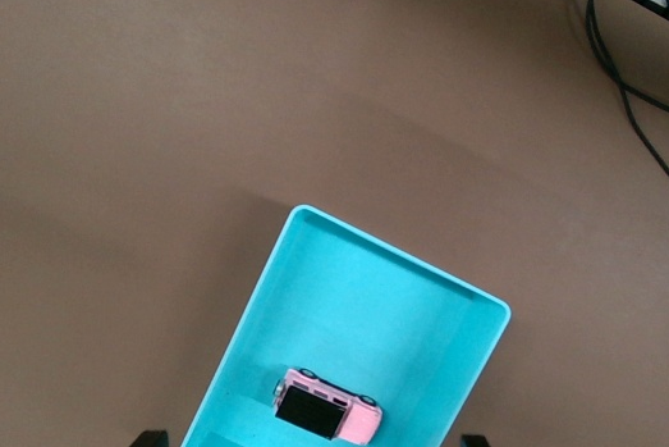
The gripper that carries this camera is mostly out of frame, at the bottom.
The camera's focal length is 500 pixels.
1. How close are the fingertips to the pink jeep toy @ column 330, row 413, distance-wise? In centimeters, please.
38.6cm
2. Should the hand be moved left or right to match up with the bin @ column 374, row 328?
right
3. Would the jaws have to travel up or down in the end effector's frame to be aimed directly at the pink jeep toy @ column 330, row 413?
down
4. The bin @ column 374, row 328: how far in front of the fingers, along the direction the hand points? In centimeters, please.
39.3cm
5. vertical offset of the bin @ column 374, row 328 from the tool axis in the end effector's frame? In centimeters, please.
5.8cm down
